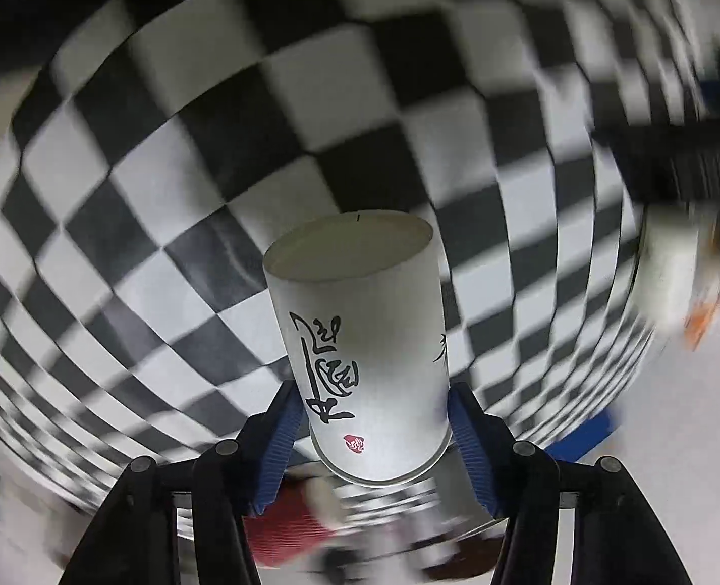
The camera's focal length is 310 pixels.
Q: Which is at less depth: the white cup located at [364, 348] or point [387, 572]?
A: white cup located at [364, 348]
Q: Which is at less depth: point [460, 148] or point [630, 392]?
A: point [460, 148]
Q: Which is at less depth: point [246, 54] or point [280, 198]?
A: point [246, 54]
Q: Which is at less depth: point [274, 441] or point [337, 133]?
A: point [274, 441]
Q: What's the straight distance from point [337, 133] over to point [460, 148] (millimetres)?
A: 54
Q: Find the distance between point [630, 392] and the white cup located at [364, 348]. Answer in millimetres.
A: 1250
